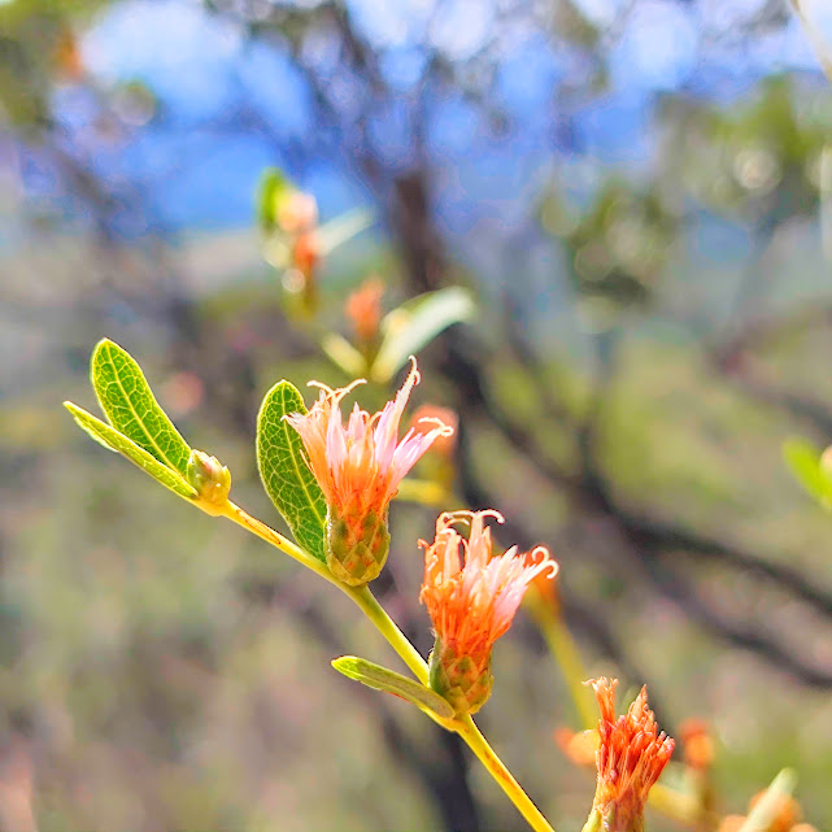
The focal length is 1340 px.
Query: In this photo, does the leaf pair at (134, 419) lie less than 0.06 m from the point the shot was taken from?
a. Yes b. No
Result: b. No
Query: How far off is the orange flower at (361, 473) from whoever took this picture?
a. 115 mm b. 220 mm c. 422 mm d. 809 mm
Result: a. 115 mm
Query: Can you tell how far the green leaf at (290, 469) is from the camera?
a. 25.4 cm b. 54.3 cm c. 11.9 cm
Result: c. 11.9 cm
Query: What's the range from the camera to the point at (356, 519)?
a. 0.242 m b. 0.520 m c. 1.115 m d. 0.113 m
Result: d. 0.113 m
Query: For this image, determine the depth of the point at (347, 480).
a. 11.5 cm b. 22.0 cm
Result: a. 11.5 cm
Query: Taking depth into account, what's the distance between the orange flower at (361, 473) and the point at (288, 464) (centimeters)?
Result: 0.8 cm
